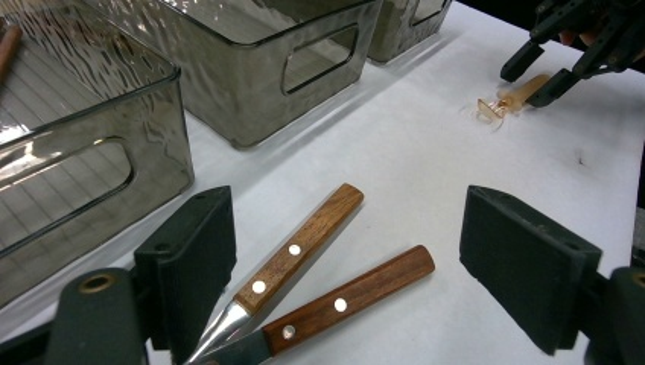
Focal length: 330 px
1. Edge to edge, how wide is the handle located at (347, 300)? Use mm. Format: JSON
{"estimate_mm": 14}
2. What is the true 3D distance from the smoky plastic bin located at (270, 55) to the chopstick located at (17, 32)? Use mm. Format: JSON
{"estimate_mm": 226}
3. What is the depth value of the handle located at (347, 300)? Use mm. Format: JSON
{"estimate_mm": 158}
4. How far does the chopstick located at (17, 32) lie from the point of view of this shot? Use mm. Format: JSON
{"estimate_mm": 257}
